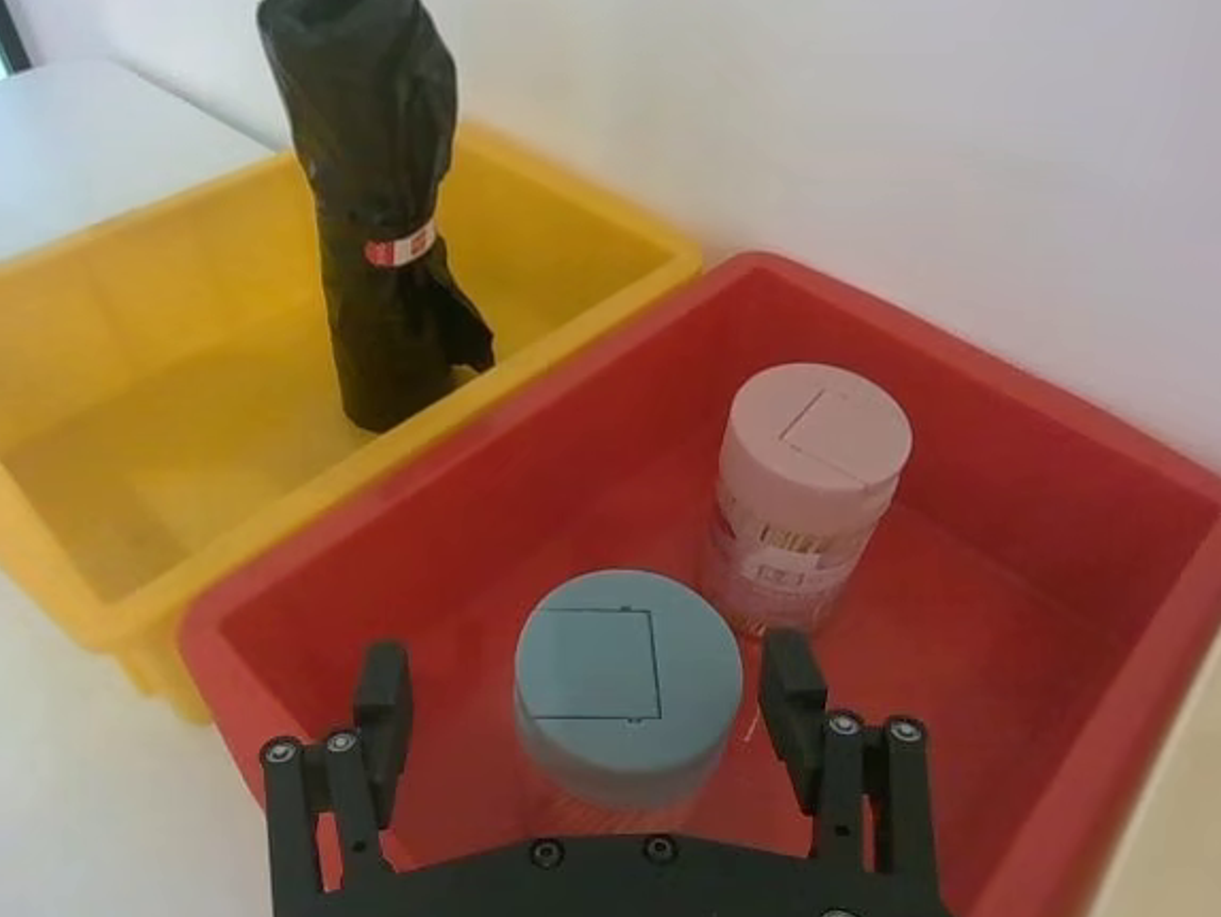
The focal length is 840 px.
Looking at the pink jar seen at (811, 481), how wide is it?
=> 4.6 centimeters
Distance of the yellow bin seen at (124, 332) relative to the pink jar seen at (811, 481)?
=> 27.7 centimeters
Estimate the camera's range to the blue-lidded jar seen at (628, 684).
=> 17.4 centimeters
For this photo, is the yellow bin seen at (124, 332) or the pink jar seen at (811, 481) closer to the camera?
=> the pink jar
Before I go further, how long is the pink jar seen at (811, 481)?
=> 8.4 centimeters
